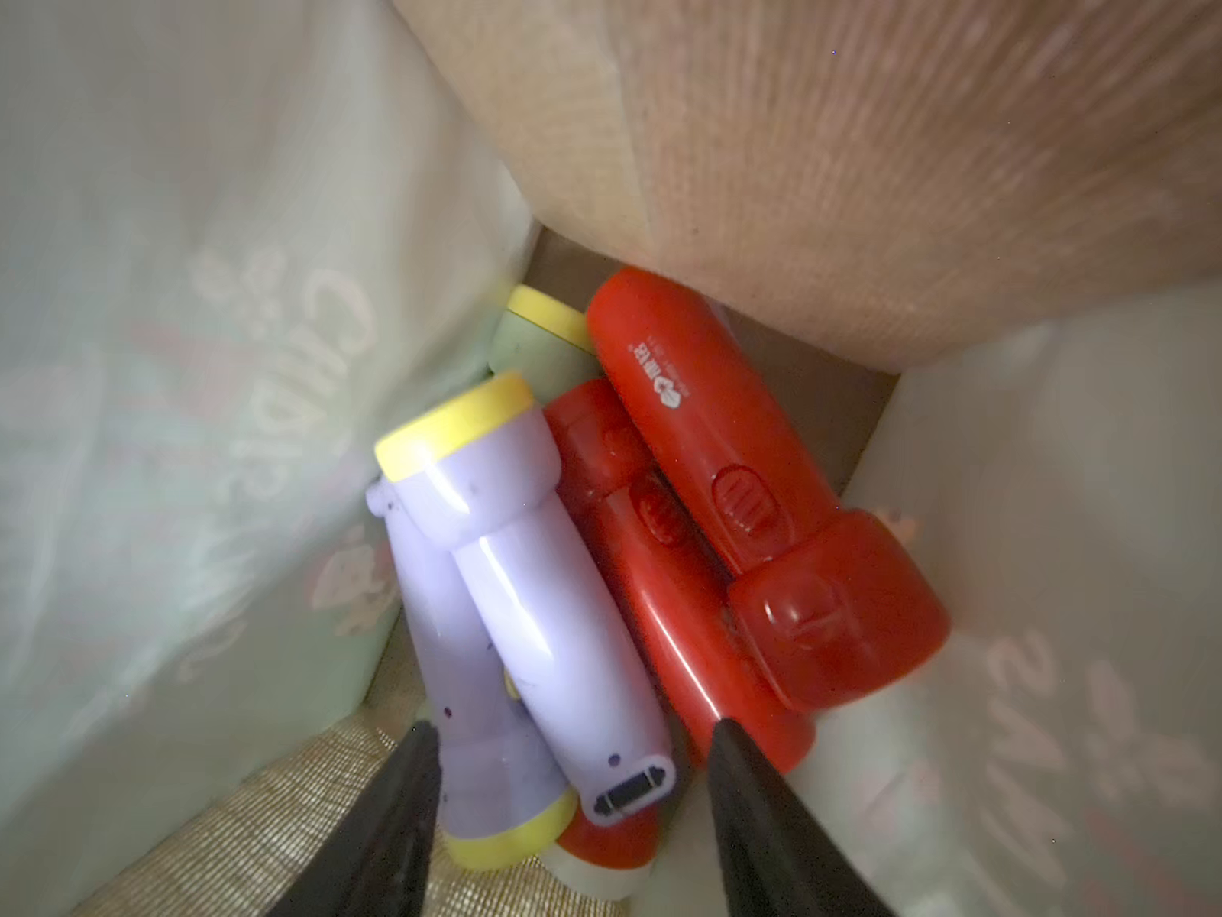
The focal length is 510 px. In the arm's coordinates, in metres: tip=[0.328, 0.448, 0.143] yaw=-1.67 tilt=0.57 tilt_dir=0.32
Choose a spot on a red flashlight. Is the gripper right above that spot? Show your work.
Red flashlight: pixel (837, 609)
Going straight down, the gripper lands at: (620, 668)
Gap right in the picture ≈ 0.051 m
Gap up in the picture ≈ 0.020 m
Picture right, in the arm's axes = (cos(yaw), sin(yaw)) = (cos(-1.67), sin(-1.67)) = (-0.099, -0.995)
Picture up, in the arm's axes = (-sin(yaw), cos(yaw)) = (0.995, -0.099)
Move = gap right × picture right + gap up × picture up = 0.051 × (-0.099, -0.995) + 0.020 × (0.995, -0.099) = (0.015, -0.053) m
Goal = tip + move = (0.328, 0.448) + (0.015, -0.053) = (0.343, 0.395) m
Length of the move = √(0.015² + (-0.053)²) = 0.055 m
Lined up (within 0.02 m)? 0.055 ≥ 0.02, so no
